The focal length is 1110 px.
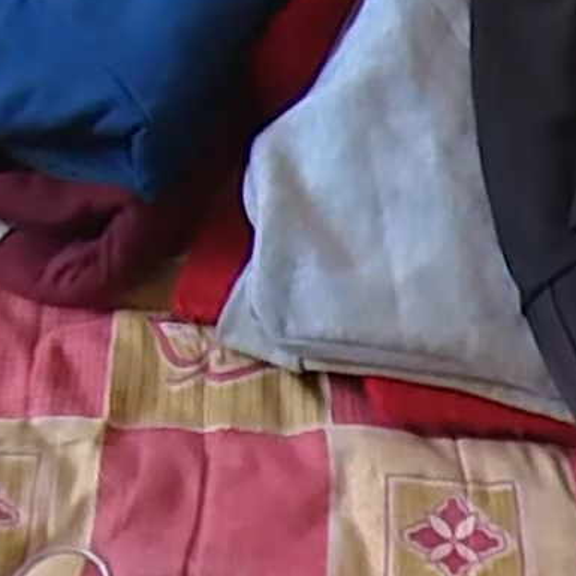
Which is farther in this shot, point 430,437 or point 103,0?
point 103,0

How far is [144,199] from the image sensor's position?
0.531 m

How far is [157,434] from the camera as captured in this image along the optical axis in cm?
49.8

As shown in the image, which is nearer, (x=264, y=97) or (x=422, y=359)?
(x=422, y=359)

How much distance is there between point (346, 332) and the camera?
18.13 inches

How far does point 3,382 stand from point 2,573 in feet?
0.306

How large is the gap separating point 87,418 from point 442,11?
0.263 m

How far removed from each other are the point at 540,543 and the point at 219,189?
0.779 feet

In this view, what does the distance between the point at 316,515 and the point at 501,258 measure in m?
0.135

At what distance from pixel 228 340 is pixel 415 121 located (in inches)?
5.28

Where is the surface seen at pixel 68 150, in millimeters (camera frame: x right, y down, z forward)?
(-105, -66, 529)

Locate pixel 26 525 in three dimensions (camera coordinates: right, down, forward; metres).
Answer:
(-0.108, 0.098, 0.469)

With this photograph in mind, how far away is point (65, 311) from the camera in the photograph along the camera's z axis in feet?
1.799

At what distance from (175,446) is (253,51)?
0.206 metres

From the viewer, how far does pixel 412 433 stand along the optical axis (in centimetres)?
49.4

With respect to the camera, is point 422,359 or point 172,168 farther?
point 172,168

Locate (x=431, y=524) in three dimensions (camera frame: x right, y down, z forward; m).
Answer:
(0.060, 0.098, 0.464)

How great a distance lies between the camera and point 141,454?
1.605ft

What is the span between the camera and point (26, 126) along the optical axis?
516 mm

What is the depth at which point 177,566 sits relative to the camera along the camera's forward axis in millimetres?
455

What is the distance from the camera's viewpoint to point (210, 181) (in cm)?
56.3

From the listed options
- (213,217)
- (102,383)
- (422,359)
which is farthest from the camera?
(213,217)

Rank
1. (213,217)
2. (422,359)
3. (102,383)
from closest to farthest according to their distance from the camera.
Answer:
1. (422,359)
2. (102,383)
3. (213,217)
